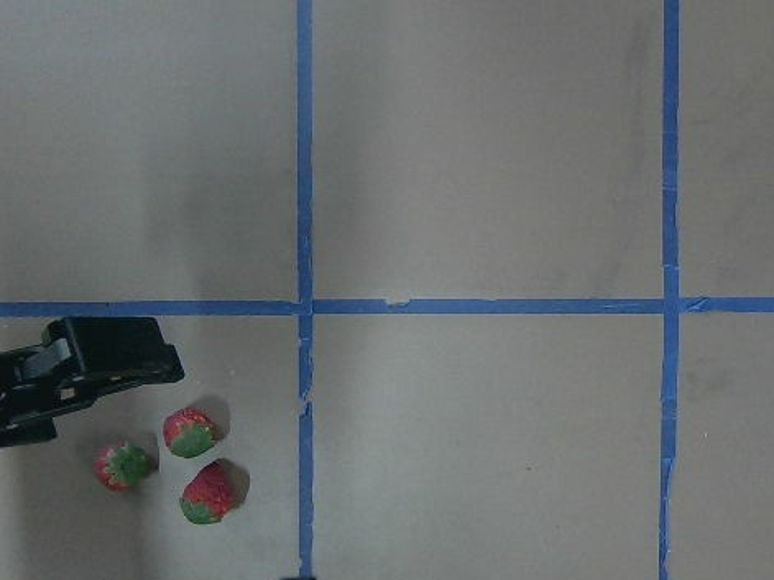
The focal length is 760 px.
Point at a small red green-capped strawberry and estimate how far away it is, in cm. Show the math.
Location: (122, 464)
Opposite edges: (103, 447), (137, 482)
Span in the image = √((137 − 103)² + (482 − 447)²) = 49 px
Actual span ≈ 3.2 cm
Depth = focal length × actual span / span in the image = 760 × 3.2 / 49 = 49.6 cm
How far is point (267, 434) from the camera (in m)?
0.520
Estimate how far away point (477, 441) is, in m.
0.513
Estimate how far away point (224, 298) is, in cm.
51.7
